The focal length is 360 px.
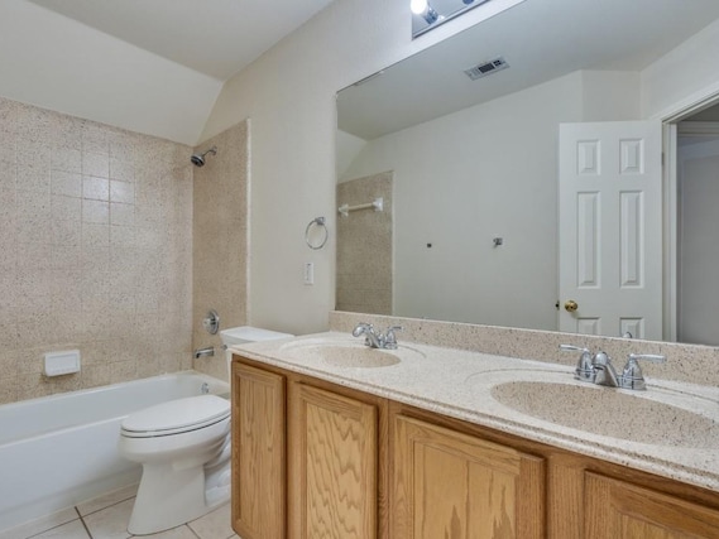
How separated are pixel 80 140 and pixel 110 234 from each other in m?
0.60

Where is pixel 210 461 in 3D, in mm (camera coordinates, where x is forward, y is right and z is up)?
(1793, -744, -957)

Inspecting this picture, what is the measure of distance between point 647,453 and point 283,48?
229 cm

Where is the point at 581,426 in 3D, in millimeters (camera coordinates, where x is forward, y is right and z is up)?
(876, 541, -381)

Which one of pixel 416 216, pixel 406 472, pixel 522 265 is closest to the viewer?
pixel 406 472

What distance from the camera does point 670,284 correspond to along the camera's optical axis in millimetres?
974

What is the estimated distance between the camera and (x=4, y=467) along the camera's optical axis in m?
1.59

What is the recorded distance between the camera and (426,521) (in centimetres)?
81

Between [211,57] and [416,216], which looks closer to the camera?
[416,216]

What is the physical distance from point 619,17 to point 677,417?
109cm

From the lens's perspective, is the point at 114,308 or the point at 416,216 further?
the point at 114,308

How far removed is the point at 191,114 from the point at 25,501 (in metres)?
2.38

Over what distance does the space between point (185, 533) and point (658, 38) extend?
97.1 inches

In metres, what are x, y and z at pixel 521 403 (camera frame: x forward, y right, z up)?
(0.93, 0.42, -0.34)

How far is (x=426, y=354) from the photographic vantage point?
49.5 inches

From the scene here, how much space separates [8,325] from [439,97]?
8.47 ft

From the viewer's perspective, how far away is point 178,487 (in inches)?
64.6

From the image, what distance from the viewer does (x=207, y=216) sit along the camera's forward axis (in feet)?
8.59

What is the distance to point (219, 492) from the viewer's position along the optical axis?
1803mm

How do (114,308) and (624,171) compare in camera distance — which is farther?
(114,308)

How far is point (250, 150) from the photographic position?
2.24 metres

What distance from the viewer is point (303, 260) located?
1905 millimetres

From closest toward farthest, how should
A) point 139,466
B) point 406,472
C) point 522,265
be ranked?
1. point 406,472
2. point 522,265
3. point 139,466
